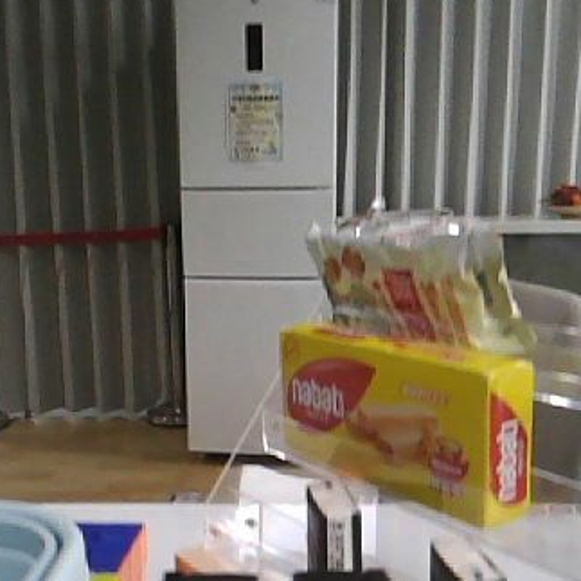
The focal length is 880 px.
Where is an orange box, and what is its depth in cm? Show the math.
Location: (427, 420)
Edges: (393, 493), (418, 342)
Span in pixels = sqrt((418 - 393)^2 + (493 - 342)^2) = 153 px
True span ≈ 9.5 cm
Distance = focal length * true span / span in pixels = 880 * 9.5 / 153 = 54.6 cm
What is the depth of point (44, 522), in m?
0.415
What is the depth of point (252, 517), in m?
0.675
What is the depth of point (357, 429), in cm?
57.2
